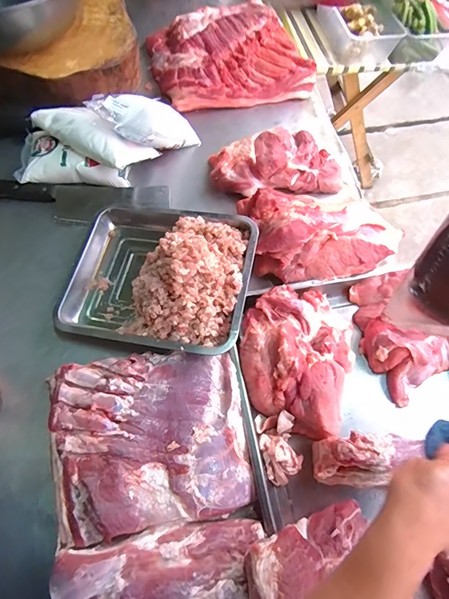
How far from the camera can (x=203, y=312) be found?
0.547 m

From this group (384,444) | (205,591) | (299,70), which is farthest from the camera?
(299,70)

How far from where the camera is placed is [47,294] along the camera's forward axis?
0.625m

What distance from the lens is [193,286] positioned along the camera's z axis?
0.553 meters

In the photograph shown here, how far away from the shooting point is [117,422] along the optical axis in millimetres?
517

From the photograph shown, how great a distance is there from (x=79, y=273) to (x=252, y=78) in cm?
59.2

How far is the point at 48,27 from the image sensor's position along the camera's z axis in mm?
703

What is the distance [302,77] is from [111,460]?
871 millimetres

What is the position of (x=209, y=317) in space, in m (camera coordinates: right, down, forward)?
(-0.023, 0.028, 0.547)

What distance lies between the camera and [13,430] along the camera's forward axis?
0.548 meters

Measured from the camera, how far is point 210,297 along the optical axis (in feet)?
1.842

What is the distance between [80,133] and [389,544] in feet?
2.466

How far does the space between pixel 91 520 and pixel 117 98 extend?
0.682 m

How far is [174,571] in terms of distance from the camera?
17.07 inches

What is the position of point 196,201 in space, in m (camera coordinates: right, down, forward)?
(-0.065, -0.225, 0.833)

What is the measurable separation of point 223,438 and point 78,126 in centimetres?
61.0

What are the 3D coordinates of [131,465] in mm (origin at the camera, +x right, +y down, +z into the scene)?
(-127, 227, 495)

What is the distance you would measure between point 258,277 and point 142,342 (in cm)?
24.6

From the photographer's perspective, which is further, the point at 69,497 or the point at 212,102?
the point at 212,102

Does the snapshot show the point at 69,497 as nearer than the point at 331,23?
Yes

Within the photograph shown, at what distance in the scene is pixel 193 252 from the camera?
0.537 m

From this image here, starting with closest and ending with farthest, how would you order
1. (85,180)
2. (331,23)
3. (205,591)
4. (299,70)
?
(205,591) → (85,180) → (299,70) → (331,23)
